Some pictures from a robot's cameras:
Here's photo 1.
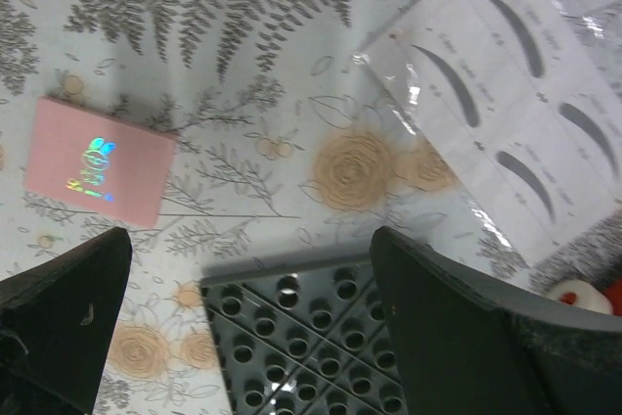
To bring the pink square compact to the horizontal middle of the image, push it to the right.
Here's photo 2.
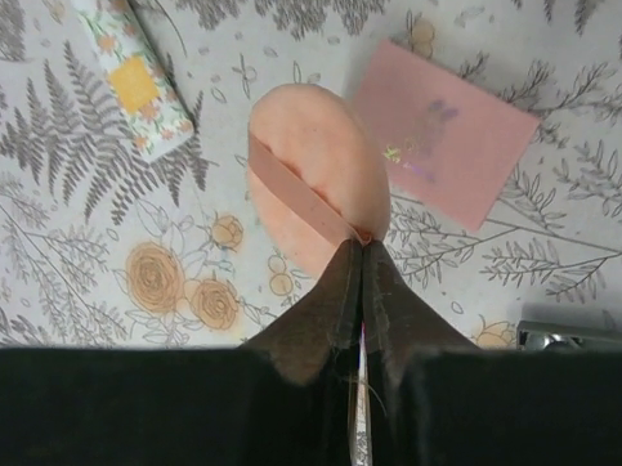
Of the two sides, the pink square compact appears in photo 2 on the right.
